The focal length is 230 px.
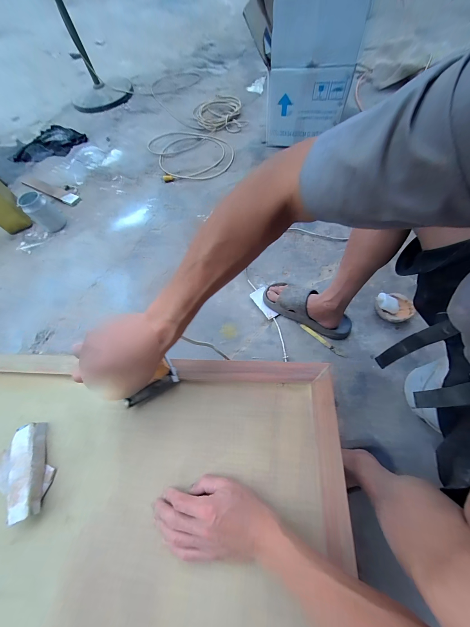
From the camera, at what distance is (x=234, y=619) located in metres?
0.299

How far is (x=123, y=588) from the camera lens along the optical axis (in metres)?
0.318

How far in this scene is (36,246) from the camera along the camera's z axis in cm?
93.3

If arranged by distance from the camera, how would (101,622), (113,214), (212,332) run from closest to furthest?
(101,622), (212,332), (113,214)

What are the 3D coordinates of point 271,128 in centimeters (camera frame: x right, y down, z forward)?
(16.4, -83.6, 102.0)

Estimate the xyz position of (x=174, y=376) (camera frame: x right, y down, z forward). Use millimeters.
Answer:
(-113, 118, 424)

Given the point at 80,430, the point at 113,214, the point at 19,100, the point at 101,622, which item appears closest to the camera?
the point at 101,622

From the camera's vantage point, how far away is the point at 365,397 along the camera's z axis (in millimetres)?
608

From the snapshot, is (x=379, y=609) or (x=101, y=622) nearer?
(x=379, y=609)

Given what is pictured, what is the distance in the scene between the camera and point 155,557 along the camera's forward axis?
33.0 centimetres

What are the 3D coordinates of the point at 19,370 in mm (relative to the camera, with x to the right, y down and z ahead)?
(-439, 116, 460)

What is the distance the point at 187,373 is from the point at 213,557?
0.259 m

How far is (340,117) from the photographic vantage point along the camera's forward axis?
0.983m

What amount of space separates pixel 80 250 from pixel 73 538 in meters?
0.893

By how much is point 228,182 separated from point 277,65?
0.418 meters

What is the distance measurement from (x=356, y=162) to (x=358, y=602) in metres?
0.390

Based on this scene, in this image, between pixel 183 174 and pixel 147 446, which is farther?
pixel 183 174

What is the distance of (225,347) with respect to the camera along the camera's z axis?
70.7 cm

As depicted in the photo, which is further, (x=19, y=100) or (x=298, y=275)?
(x=19, y=100)

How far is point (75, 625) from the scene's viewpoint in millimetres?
300

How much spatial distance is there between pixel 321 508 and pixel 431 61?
1947 mm

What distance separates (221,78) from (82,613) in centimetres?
220.0

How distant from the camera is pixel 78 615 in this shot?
12.04 inches
